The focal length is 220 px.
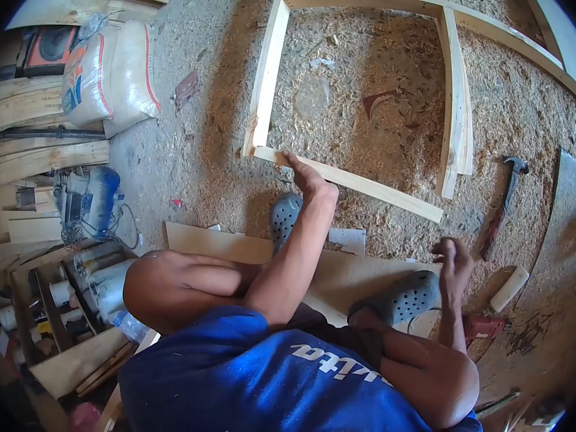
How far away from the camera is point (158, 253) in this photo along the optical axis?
32.5cm

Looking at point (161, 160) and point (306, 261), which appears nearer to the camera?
point (306, 261)

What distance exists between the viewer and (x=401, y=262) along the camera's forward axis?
520 millimetres

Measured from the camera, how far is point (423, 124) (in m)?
0.42

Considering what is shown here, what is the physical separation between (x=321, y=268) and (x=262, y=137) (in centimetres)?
40.4

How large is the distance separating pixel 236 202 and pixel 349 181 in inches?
17.22

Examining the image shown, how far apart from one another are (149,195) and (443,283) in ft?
4.17

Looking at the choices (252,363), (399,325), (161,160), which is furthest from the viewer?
(161,160)

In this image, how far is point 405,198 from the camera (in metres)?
0.38

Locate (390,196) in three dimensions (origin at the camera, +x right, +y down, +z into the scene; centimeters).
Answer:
(19.4, -3.6, 38.6)

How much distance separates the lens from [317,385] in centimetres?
19.3

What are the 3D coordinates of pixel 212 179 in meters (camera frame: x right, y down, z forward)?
(-0.279, -0.135, 0.779)

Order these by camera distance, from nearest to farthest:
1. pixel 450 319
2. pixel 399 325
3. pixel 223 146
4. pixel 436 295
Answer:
pixel 450 319 → pixel 436 295 → pixel 399 325 → pixel 223 146

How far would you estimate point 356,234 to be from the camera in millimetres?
552

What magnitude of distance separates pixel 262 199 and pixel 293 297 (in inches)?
15.15

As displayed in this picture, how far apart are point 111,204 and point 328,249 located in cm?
139.6

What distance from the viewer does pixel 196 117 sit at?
764 millimetres

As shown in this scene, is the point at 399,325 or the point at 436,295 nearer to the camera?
the point at 436,295

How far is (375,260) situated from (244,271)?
13.33 inches

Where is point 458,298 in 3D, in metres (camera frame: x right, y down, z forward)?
(0.333, 0.164, 0.314)

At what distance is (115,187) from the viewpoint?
1.10 m

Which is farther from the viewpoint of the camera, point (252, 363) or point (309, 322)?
point (309, 322)

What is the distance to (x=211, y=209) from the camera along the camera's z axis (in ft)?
2.64
